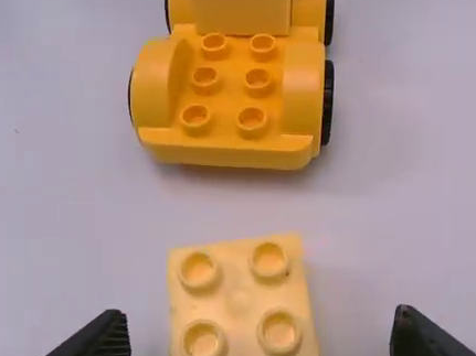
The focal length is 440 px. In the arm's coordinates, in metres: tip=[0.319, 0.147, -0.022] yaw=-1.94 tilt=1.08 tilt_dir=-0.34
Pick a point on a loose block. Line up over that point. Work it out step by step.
Loose block: at (243, 300)
Where the gripper would land: (258, 332)
Error right in the image: about -0.003 m
Error up in the image: about 0.006 m
Image right, in the arm's axes = (cos(yaw), sin(yaw)) = (cos(-1.94), sin(-1.94)) = (-0.361, -0.933)
Image up, in the arm's axes = (-sin(yaw), cos(yaw)) = (0.933, -0.361)
Move = error right * image right + error up * image up = -0.003 * (-0.361, -0.933) + 0.006 * (0.933, -0.361) = (0.007, 0.001) m
Goal = tip + move = (0.319, 0.147) + (0.007, 0.001) = (0.326, 0.148) m
Distance to move = sqrt(0.007^2 + 0.001^2) = 0.007 m
Lined up already (within 0.02 m)? 0.007 < 0.02, so yes
